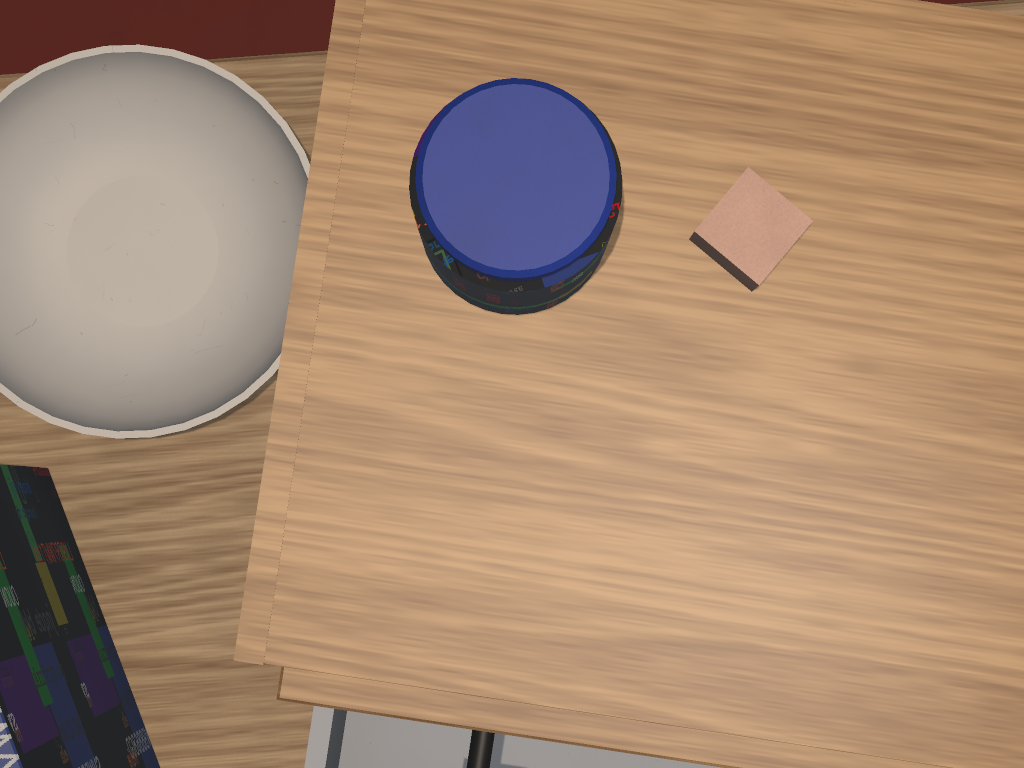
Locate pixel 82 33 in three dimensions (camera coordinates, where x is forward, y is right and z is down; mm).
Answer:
(2067, -322, -263)

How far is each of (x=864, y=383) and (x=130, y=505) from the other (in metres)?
0.420

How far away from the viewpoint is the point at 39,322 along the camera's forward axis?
46.80 inches

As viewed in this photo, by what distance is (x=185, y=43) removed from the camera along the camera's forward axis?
2067 millimetres

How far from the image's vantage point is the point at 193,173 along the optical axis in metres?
1.197

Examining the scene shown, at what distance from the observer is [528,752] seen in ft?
3.864

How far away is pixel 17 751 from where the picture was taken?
91.2cm

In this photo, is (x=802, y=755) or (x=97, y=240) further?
(x=97, y=240)

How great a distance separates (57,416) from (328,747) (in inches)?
7.56

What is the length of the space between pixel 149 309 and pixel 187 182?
0.058 metres

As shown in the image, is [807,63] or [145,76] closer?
[807,63]

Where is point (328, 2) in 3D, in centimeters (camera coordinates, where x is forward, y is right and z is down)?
(206.9, -13.8, -28.7)

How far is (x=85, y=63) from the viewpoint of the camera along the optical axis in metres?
1.161

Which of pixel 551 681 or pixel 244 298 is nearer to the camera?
pixel 551 681

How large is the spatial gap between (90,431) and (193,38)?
964 millimetres

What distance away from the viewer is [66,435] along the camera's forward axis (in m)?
1.197

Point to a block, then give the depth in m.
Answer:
(750, 229), 0.861 m

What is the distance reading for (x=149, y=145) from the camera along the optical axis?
1197 mm
